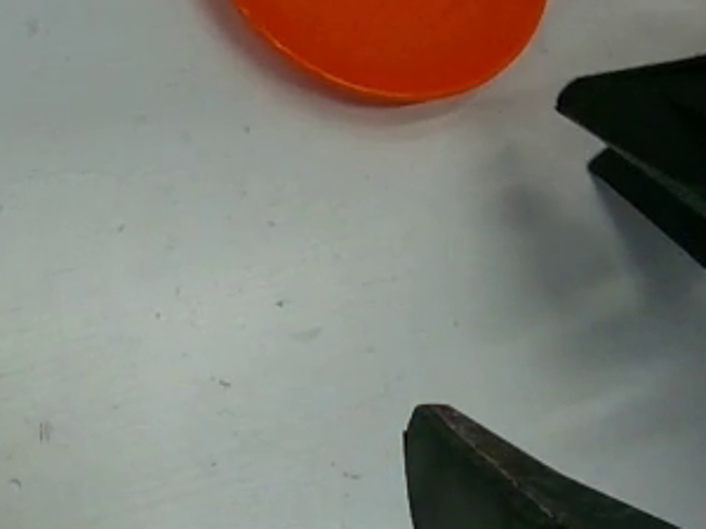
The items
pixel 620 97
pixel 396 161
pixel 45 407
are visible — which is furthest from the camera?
pixel 396 161

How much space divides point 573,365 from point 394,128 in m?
0.118

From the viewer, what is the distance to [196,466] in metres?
0.314

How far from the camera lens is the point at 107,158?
0.331 m

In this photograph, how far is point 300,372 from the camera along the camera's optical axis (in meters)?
0.337

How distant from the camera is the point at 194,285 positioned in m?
0.331

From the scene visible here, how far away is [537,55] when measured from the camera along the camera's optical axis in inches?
16.50

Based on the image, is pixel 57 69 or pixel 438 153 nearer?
pixel 57 69

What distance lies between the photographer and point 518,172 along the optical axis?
399 mm

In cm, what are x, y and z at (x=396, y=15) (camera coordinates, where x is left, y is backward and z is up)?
(-1.6, -39.0, 10.1)

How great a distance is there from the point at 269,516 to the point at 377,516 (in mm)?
41

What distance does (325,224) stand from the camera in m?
0.358

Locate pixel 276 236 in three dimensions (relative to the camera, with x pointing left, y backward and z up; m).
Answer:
(0.029, -0.348, 0.010)

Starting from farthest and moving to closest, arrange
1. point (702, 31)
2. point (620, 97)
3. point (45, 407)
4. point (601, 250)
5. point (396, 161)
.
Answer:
point (702, 31) → point (601, 250) → point (396, 161) → point (620, 97) → point (45, 407)

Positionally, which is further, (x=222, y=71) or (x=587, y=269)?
(x=587, y=269)

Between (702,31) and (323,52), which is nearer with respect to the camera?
(323,52)

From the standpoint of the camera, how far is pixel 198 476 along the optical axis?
31.3cm

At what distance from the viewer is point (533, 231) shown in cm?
39.4

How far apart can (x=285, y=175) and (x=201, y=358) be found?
3.14 inches

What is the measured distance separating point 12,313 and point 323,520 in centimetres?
13.1

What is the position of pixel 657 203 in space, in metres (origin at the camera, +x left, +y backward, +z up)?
(-0.121, -0.402, 0.024)

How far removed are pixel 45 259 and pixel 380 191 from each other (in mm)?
133
